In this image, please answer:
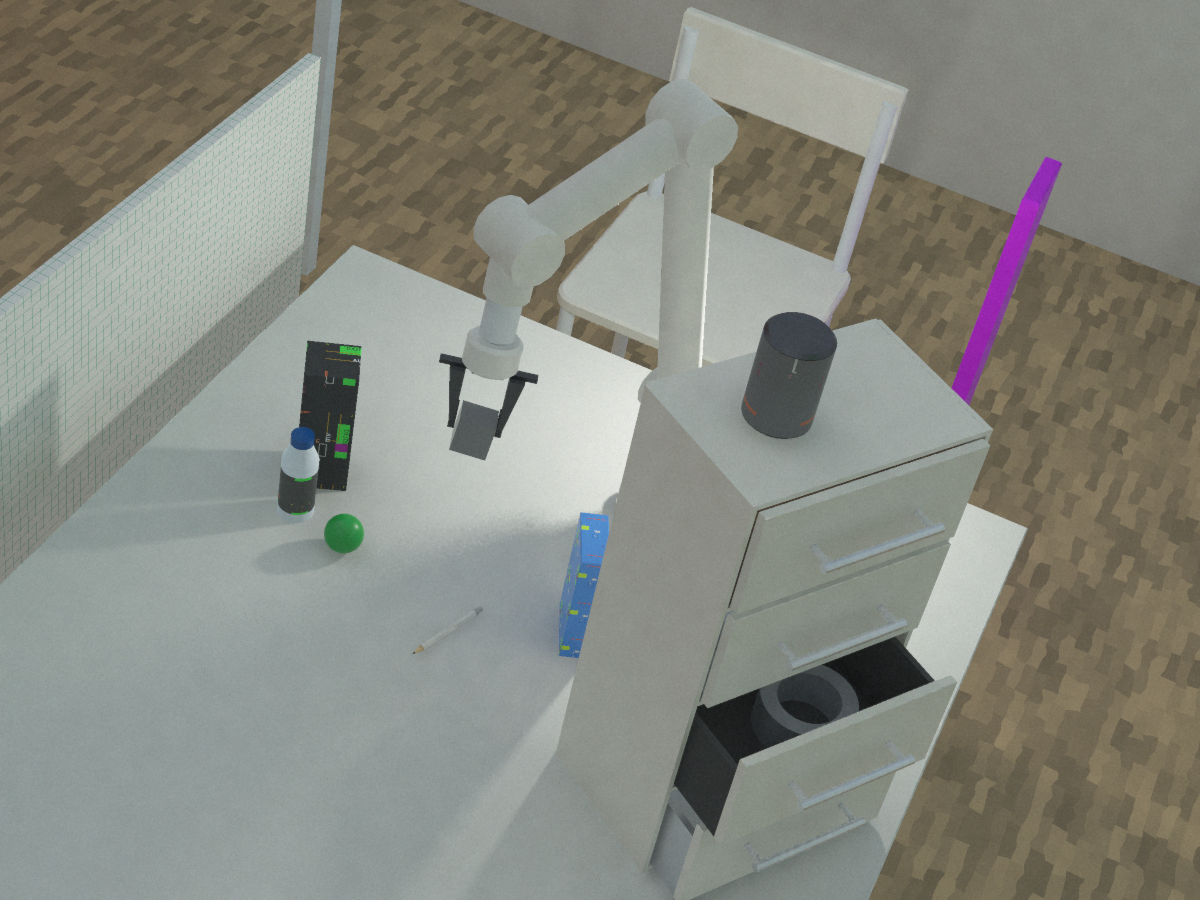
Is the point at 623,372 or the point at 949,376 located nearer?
the point at 623,372

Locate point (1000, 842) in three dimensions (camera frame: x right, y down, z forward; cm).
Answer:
(67.1, 65.8, 336.5)

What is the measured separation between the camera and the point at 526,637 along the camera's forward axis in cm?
255.0

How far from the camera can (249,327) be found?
3096 millimetres

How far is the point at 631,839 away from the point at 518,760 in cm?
17.9

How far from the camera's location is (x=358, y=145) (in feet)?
15.03

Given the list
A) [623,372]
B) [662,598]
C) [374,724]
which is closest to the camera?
[662,598]

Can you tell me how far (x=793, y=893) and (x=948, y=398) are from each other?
2.041 feet

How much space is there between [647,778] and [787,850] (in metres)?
0.18

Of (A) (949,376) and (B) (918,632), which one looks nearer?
(B) (918,632)

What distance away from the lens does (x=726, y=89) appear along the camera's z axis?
3612 mm

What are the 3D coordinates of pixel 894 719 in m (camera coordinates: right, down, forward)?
(0.322, 0.294, 2.193)

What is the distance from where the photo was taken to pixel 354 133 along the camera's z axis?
15.138ft

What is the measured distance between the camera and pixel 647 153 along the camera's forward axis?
2.26 m

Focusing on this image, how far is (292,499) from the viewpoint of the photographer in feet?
8.54

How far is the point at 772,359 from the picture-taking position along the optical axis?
1.95 metres

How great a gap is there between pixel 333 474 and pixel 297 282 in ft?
2.04

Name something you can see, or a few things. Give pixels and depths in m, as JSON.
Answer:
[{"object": "box", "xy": [581, 581], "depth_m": 2.447}, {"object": "can", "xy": [788, 375], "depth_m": 1.953}]
